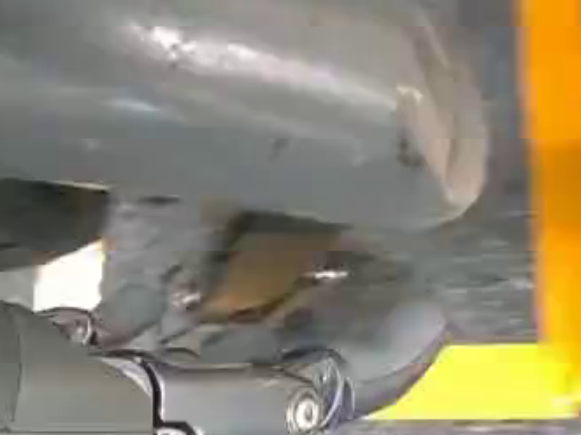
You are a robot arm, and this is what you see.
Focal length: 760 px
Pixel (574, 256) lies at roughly 52 cm from the camera.
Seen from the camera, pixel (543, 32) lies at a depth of 57 cm.
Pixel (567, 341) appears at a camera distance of 51 cm.
